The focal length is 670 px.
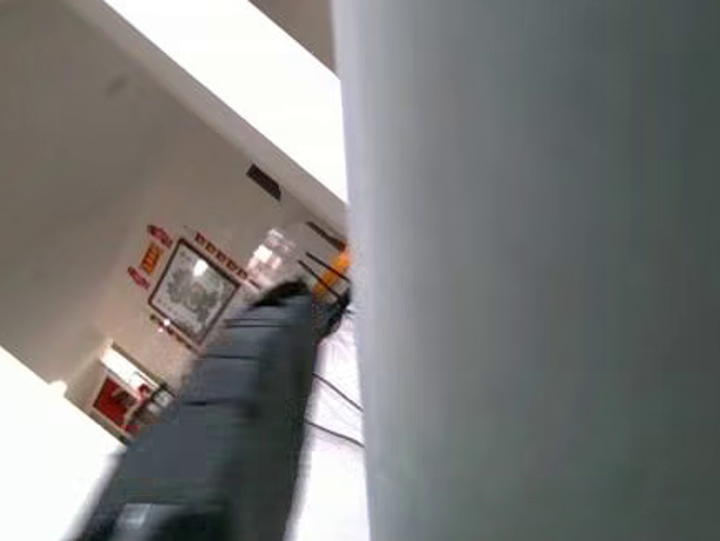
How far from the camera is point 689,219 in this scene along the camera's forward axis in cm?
3.5

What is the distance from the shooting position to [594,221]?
0.036 m

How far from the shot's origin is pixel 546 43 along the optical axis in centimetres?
3.3

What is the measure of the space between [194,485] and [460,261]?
3.6 centimetres

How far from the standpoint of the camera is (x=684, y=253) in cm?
3.6

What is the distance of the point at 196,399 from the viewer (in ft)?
0.241

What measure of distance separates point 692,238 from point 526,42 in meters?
0.014

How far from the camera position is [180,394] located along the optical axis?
0.074m

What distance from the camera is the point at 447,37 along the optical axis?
1.43 inches

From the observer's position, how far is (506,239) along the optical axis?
3.9 cm

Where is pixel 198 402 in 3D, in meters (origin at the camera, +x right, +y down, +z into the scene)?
(-0.017, 0.014, 0.073)

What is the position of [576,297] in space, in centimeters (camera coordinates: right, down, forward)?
(1.3, 0.2, 3.9)

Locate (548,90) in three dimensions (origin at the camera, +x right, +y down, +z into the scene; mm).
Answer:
(10, -9, 34)

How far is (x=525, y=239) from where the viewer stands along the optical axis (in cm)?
3.9
